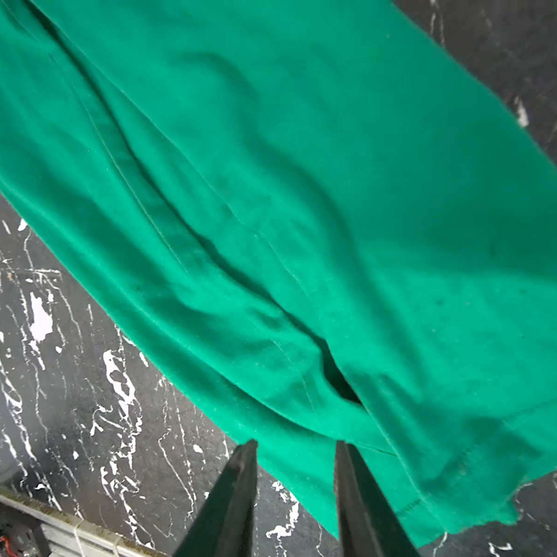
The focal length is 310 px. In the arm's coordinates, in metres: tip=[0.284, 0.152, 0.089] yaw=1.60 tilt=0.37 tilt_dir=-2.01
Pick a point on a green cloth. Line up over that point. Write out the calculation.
Green cloth: at (311, 215)
Where the gripper would land: (342, 352)
Gap right in the image ≈ -0.017 m
Gap up in the image ≈ 0.063 m
Image right, in the arm's axes = (cos(yaw), sin(yaw)) = (cos(1.60), sin(1.60)) = (-0.029, 1.000)
Image up, in the arm's axes = (-sin(yaw), cos(yaw)) = (-1.000, -0.029)
Move = gap right × image right + gap up × image up = -0.017 × (-0.029, 1.000) + 0.063 × (-1.000, -0.029) = (-0.063, -0.019) m
Target = tip + move = (0.284, 0.152) + (-0.063, -0.019) = (0.221, 0.133) m
Distance to move = √((-0.063)² + (-0.019)²) = 0.066 m
Lined up before moving (within 0.02 m)? 0.066 ≥ 0.02, so no
